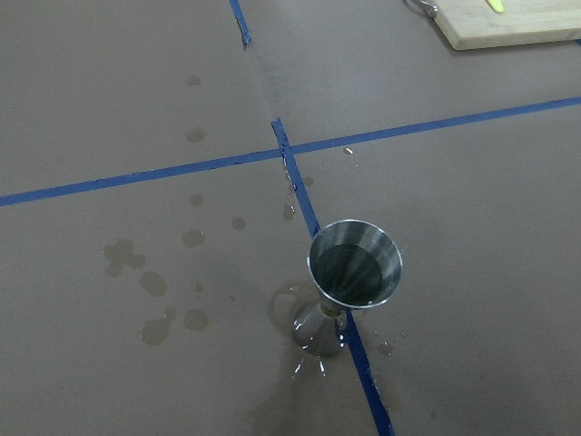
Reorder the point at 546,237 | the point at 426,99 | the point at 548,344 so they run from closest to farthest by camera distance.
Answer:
the point at 548,344, the point at 546,237, the point at 426,99

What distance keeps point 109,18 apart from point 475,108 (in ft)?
1.34

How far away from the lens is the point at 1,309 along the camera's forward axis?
0.982 feet

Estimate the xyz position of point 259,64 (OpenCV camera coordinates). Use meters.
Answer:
(-0.034, -0.165, 0.449)

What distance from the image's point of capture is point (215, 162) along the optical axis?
1.243 feet

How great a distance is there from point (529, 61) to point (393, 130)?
21.1 centimetres

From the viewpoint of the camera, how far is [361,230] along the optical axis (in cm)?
22.4

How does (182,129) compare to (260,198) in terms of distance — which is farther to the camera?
(182,129)

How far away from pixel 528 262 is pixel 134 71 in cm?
41.0

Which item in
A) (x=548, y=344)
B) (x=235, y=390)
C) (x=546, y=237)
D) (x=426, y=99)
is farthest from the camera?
(x=426, y=99)

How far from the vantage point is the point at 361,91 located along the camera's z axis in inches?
17.29

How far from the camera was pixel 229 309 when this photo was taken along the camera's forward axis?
1.021ft

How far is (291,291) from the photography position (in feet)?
1.06

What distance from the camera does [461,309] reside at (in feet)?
1.07

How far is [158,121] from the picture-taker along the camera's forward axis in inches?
15.69

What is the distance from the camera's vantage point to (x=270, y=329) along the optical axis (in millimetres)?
306

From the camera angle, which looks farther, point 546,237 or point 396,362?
point 546,237

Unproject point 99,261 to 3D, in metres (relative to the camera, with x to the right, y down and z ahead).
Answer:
(-0.146, 0.031, 0.323)

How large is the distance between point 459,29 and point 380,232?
369 mm

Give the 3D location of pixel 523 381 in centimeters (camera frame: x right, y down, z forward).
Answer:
(16.6, 11.5, 30.0)

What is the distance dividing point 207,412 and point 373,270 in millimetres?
147

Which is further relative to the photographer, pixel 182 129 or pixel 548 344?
pixel 182 129

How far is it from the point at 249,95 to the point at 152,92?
0.310ft
